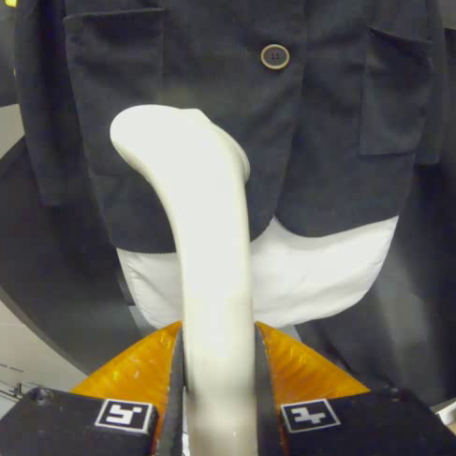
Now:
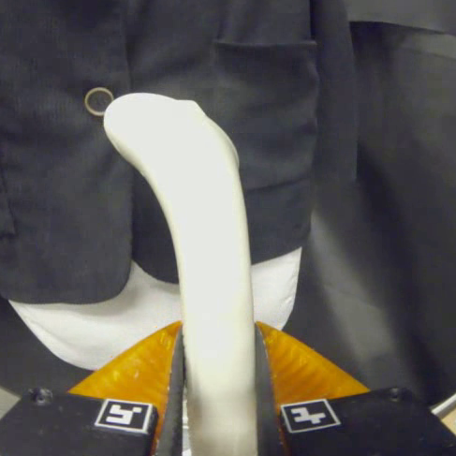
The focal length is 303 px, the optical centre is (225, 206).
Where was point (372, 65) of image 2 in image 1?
[443, 66]
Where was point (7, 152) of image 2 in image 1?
[169, 86]
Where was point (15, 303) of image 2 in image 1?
[124, 253]
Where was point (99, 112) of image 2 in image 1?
[273, 67]
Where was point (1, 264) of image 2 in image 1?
[128, 207]
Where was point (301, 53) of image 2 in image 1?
[424, 49]
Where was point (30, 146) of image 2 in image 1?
[198, 85]
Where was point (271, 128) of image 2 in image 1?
[398, 106]
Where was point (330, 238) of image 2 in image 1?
hidden
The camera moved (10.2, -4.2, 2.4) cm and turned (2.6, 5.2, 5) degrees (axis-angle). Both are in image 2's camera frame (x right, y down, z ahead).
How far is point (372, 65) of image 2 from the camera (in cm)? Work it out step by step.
In image 1: (443, 66)
Lens distortion: too large to triangulate
Depth by eye ≈ 43.8 cm
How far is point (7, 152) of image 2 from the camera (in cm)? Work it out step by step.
In image 1: (169, 86)
Lens distortion: too large to triangulate
Depth by eye ≈ 18.9 cm
